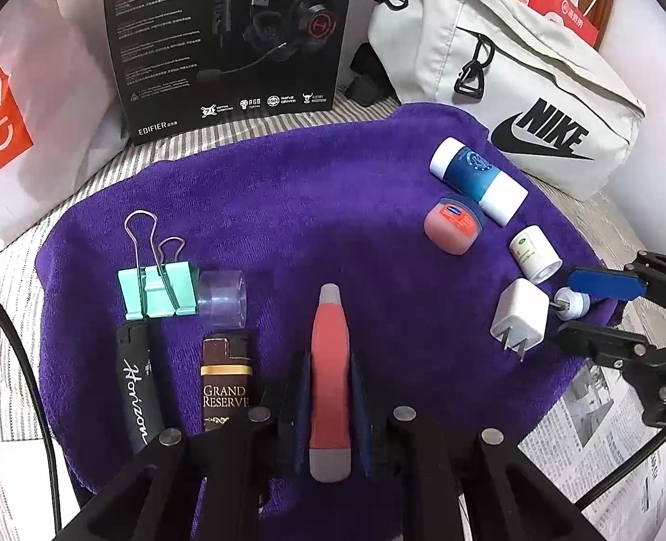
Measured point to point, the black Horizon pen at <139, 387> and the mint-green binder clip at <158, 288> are 5 centimeters apart.
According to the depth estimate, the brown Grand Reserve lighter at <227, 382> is 11 centimeters from the camera.
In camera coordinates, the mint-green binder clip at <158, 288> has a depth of 12 centimeters.
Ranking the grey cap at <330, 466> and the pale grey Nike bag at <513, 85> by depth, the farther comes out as the pale grey Nike bag.
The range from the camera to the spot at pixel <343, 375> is 11 centimeters.
